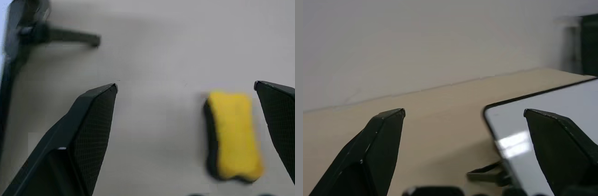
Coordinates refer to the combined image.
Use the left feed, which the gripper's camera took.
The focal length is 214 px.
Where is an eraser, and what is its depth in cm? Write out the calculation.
Location: (233, 136)
Opposite edges: (231, 93), (235, 179)
Apparent size = √((235 − 231)² + (179 − 93)²) = 86 px
Real size ≈ 7.0 cm
Depth = focal length × real size / apparent size = 214 × 7.0 / 86 = 17.4 cm
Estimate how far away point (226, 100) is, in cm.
18.6
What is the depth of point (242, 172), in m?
0.150
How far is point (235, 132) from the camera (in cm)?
16.8
